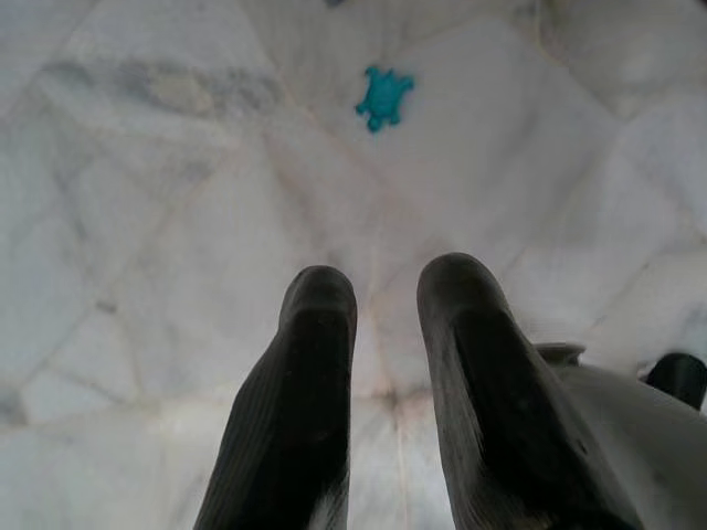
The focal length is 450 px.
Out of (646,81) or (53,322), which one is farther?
(53,322)

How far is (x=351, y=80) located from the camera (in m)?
0.651

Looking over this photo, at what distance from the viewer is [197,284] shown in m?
0.690

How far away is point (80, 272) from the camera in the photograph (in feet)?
2.287

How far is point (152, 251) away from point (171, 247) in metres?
0.029

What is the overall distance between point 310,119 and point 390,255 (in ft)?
0.746

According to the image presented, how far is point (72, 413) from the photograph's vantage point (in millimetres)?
717

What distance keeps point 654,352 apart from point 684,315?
0.212ft

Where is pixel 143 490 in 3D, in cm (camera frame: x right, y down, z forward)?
(-33.5, 36.1, 71.2)

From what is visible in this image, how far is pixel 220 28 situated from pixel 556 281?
2.004 feet

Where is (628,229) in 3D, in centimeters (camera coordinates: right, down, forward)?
(37.6, -4.5, 62.5)

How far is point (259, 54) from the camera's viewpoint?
2.182 feet

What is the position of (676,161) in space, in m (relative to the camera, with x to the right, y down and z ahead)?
(0.436, -0.136, 0.614)

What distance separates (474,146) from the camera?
63.6cm

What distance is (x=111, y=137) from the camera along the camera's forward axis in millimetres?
689

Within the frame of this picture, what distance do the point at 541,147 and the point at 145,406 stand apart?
705mm

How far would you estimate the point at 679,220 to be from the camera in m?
0.616

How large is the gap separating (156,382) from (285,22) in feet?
1.890

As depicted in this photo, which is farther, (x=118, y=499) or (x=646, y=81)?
(x=118, y=499)

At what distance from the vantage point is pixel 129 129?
27.01 inches
